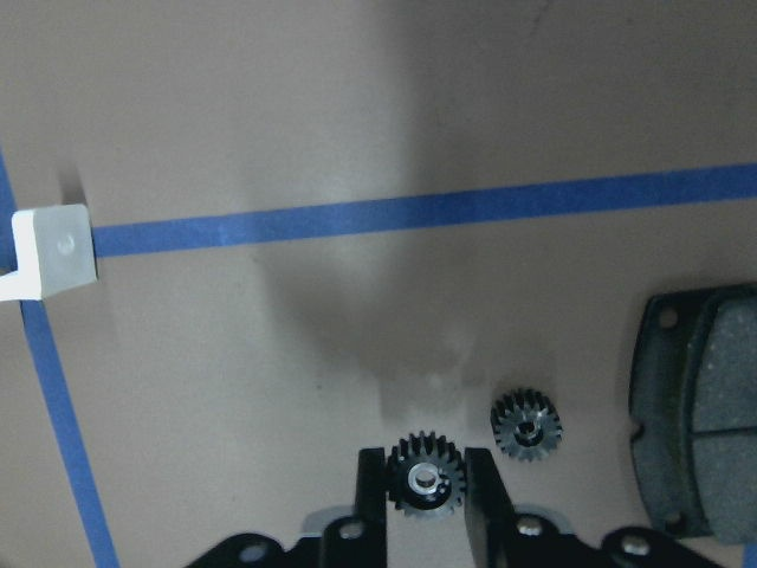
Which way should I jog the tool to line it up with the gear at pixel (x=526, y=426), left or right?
right

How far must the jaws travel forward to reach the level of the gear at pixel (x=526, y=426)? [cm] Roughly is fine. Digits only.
2

